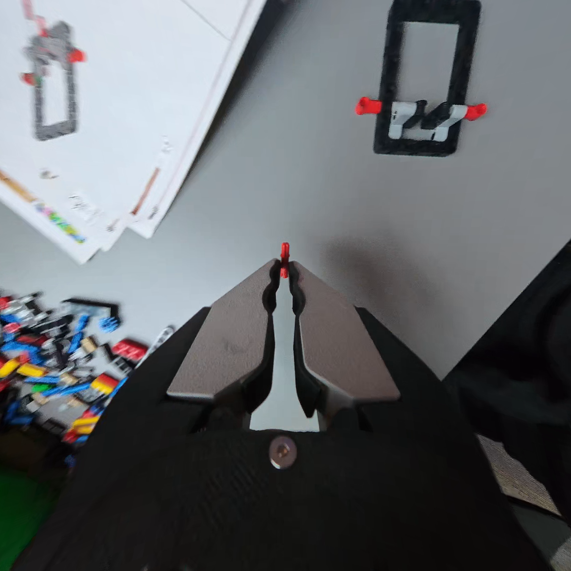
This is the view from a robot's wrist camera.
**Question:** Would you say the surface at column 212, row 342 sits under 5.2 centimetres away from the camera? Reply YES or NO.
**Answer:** NO.

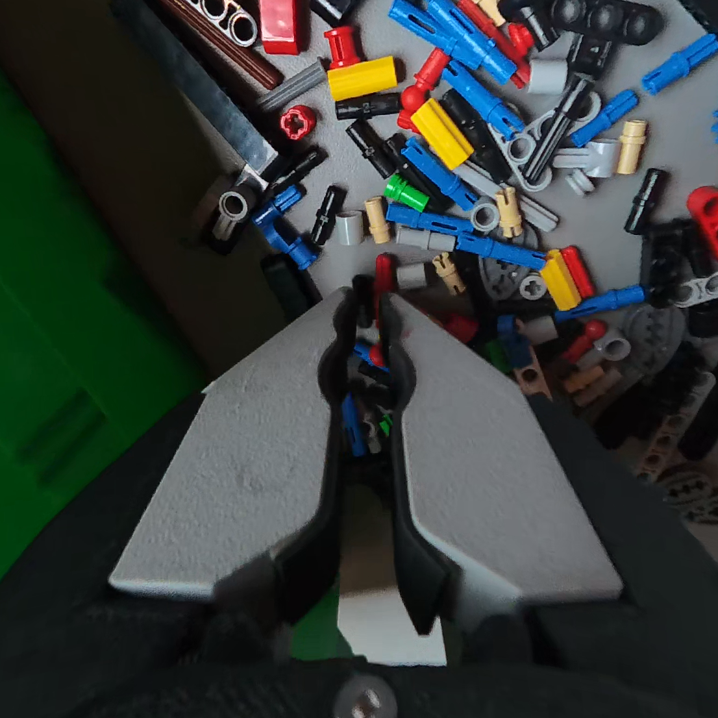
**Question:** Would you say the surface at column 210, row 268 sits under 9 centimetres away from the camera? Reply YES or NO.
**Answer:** NO.

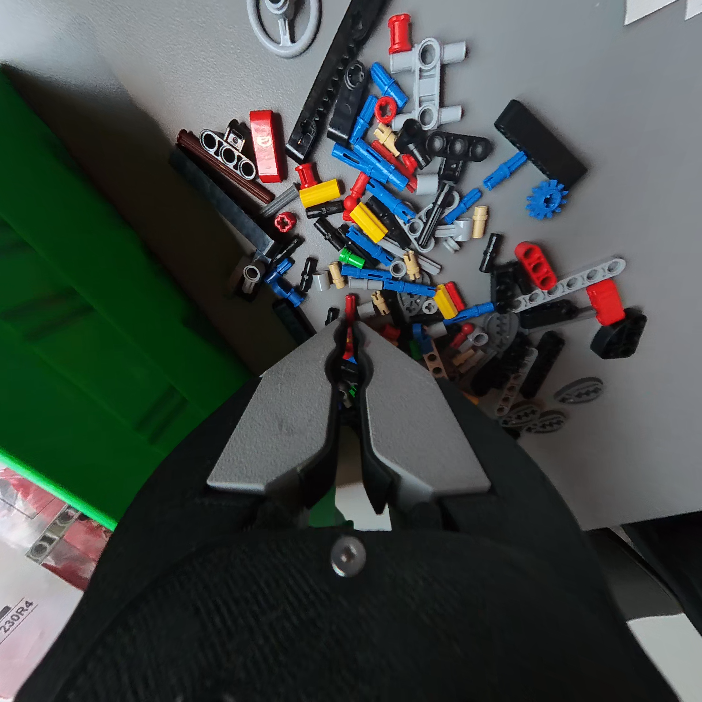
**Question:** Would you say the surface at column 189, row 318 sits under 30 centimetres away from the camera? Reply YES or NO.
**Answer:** YES.

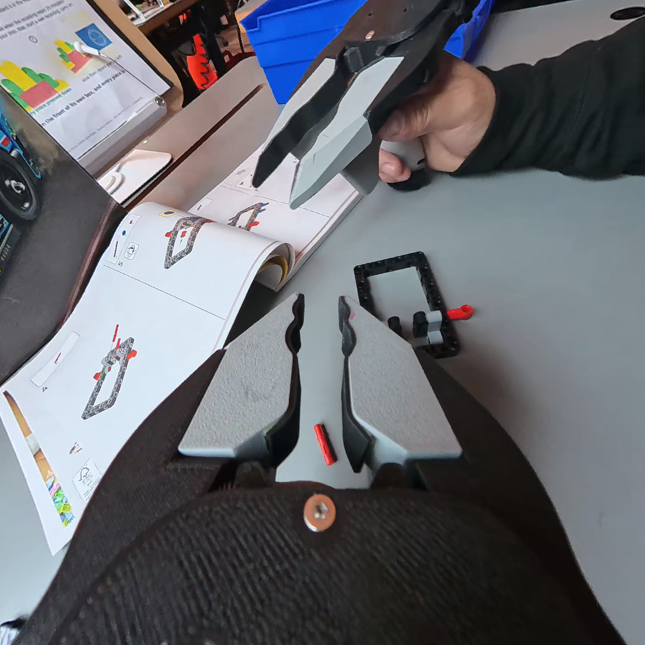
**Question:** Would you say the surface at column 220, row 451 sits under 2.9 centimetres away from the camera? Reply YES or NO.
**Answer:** NO.

